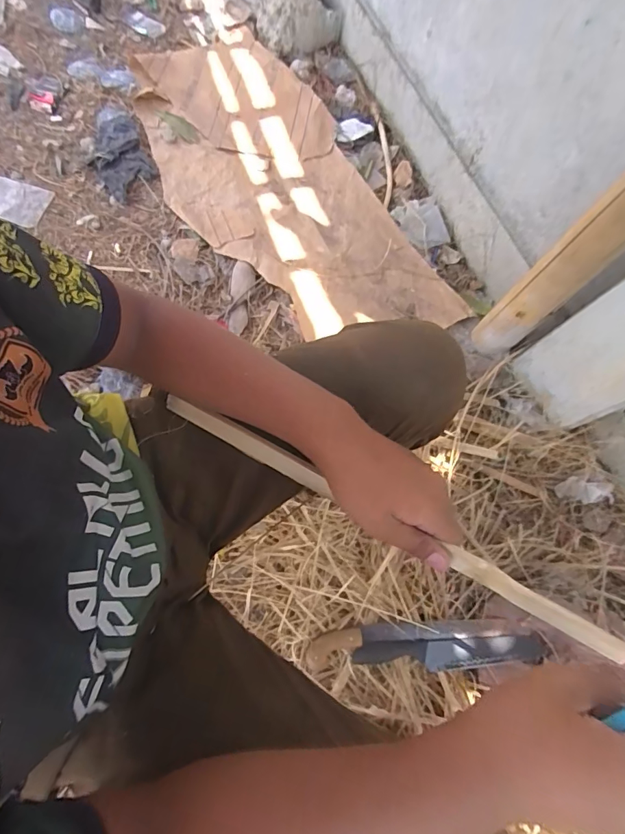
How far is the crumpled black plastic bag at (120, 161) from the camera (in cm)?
110.6
